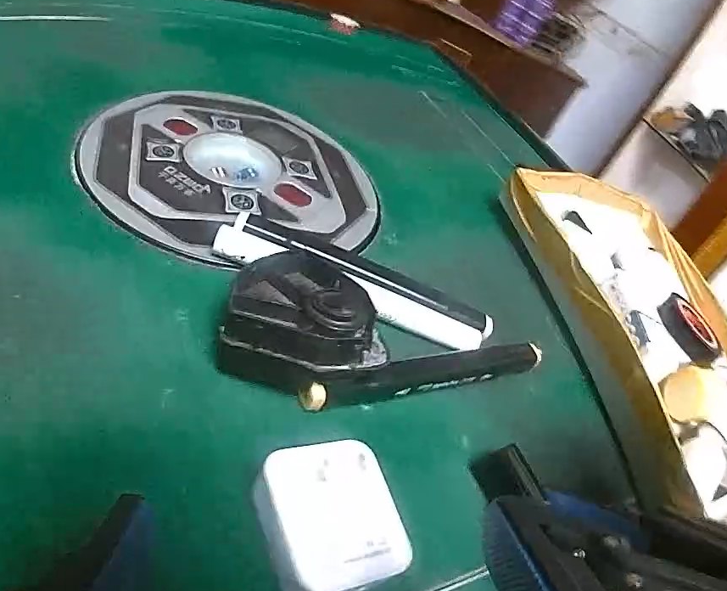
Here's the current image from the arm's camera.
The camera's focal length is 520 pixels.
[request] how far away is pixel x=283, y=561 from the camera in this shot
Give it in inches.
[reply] 6 in.
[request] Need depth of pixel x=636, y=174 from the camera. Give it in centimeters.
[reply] 139 cm.
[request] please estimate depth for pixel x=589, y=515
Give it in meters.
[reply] 0.19 m.
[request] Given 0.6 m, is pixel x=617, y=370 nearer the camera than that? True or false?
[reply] True.
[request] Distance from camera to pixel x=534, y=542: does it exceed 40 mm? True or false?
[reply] True.
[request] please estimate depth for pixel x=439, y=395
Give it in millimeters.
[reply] 244 mm.
